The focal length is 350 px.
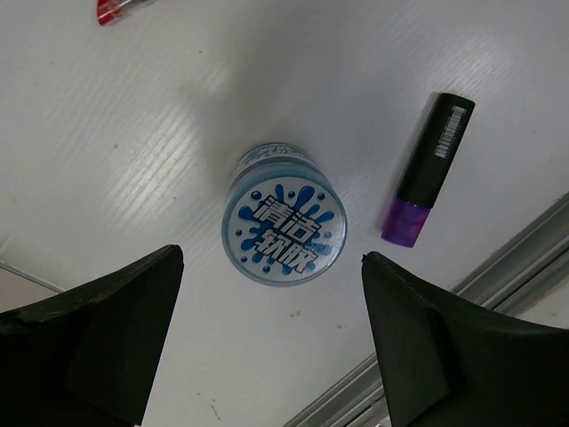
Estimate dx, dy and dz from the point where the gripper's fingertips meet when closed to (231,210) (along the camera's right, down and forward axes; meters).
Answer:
(-0.019, -0.020, 0.019)

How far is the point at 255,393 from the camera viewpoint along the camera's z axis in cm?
31.1

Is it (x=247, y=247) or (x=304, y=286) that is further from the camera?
(x=304, y=286)

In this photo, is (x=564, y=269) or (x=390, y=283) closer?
(x=390, y=283)

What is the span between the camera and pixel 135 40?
0.196 metres

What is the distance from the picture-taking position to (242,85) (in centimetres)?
21.1

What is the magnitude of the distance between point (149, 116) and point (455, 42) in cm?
19.3

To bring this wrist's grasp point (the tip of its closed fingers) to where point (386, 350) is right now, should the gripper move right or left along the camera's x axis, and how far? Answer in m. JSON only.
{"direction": "right", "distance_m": 0.039}

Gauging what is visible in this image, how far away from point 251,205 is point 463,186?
0.168 metres

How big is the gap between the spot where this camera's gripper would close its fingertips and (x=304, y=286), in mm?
129

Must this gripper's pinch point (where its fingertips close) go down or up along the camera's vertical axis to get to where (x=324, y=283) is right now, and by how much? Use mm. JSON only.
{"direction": "down", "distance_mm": 35}

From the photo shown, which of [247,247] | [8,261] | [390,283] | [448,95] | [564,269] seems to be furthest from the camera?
[564,269]

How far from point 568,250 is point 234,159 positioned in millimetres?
280

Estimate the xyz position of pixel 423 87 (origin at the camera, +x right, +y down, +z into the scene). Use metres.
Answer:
(0.089, -0.082, 0.222)

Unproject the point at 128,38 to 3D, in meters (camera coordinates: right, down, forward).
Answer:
(-0.088, -0.101, 0.195)

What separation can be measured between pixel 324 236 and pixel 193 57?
0.421 feet

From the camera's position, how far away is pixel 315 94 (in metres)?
0.217

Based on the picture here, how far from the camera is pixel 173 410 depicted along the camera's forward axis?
0.309 m

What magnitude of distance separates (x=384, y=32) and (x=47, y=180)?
229 mm

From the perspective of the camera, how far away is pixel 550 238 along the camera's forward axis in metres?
0.277

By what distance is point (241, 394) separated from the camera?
1.016ft

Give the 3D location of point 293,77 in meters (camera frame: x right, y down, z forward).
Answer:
(0.006, -0.084, 0.212)

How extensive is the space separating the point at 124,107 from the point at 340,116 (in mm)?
133

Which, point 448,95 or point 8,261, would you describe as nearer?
point 448,95

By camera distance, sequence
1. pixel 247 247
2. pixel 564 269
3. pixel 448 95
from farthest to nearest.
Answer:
pixel 564 269, pixel 448 95, pixel 247 247

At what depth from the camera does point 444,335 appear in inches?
2.81

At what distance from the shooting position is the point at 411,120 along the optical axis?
0.229 m
